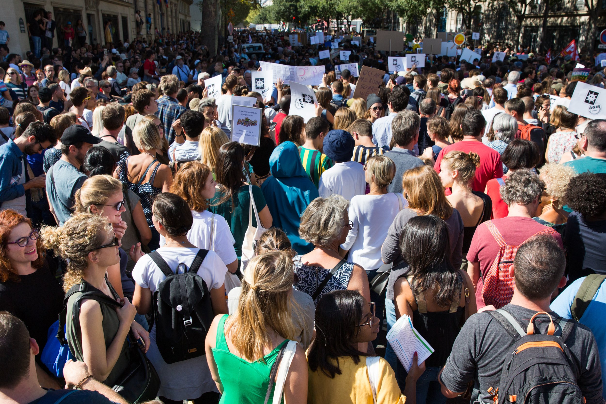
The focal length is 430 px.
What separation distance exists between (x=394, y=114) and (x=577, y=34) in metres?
37.6

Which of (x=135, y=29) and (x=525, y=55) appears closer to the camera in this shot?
(x=525, y=55)

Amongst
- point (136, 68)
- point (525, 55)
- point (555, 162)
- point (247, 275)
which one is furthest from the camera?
point (525, 55)

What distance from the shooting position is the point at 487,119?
6496 mm

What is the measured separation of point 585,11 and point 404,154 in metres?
38.8

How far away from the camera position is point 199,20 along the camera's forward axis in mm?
76812

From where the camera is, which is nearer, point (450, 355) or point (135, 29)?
point (450, 355)

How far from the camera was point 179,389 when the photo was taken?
2.61 meters

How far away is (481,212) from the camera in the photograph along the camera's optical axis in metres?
3.59

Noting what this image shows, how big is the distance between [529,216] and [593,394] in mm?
1396

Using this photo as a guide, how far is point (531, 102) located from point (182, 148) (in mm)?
5094

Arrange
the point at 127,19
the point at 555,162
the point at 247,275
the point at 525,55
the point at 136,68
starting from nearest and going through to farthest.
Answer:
the point at 247,275 → the point at 555,162 → the point at 136,68 → the point at 525,55 → the point at 127,19

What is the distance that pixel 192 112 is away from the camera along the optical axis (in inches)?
188

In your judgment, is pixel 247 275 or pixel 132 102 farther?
pixel 132 102

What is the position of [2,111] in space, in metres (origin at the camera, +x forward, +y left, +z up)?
(5.10, 3.55, 1.07)

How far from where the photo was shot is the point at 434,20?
42.9 m

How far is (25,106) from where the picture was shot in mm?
5172

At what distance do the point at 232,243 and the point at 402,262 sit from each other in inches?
48.8

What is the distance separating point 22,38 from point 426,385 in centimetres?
1875

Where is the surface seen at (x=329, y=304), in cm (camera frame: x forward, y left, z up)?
(203, -13, -48)

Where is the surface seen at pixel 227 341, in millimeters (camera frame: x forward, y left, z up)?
(2016, 354, -651)

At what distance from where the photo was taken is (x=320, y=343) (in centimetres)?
200

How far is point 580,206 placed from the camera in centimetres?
279
